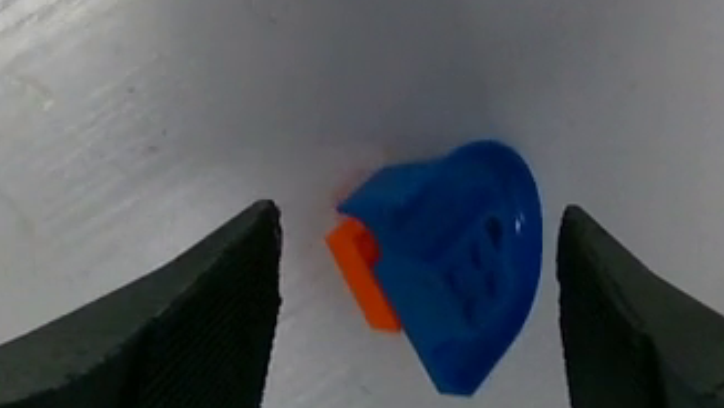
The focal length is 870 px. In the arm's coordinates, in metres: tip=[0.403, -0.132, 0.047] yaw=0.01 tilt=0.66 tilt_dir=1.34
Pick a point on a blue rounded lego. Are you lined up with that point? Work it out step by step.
Blue rounded lego: pixel (468, 262)
Where the gripper would land if lowered straight down: (404, 187)
Gap right in the picture ≈ 0.013 m
Gap up in the picture ≈ -0.017 m
Picture right, in the arm's axes = (cos(yaw), sin(yaw)) = (cos(0.01), sin(0.01)) = (1.000, 0.010)
Picture up, in the arm's axes = (-sin(yaw), cos(yaw)) = (-0.010, 1.000)
Move = gap right × picture right + gap up × picture up = 0.013 × (1.000, 0.010) + (-0.017) × (-0.010, 1.000) = (0.013, -0.017) m
Target = tip + move = (0.403, -0.132) + (0.013, -0.017) = (0.416, -0.149) m
Distance to move = √(0.013² + (-0.017)²) = 0.021 m
Lined up (within 0.02 m)? 0.021 ≥ 0.02, so no
